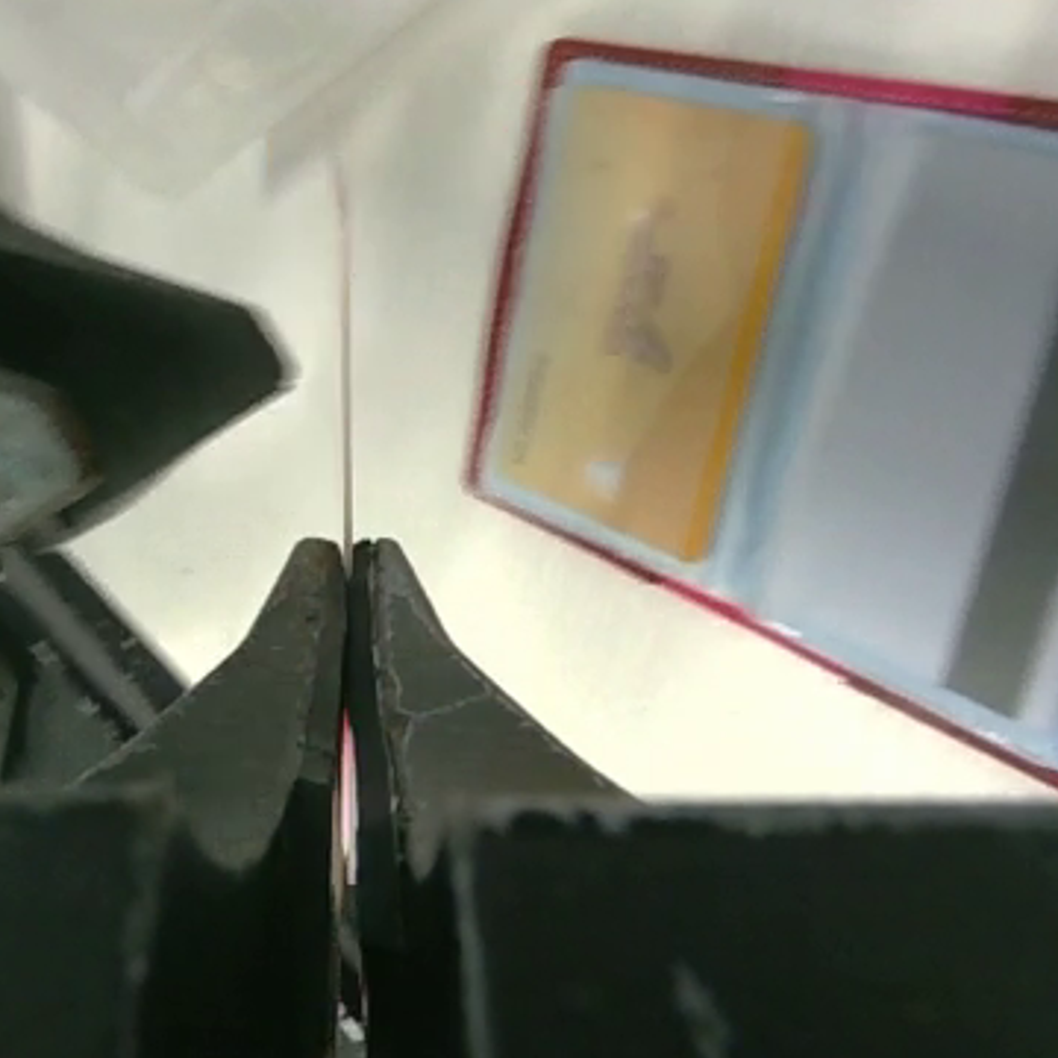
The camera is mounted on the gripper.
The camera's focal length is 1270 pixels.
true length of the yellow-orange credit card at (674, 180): 8.5 cm.
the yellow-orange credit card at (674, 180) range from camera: 24.4 cm.
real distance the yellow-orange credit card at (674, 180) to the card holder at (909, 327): 5.5 cm.
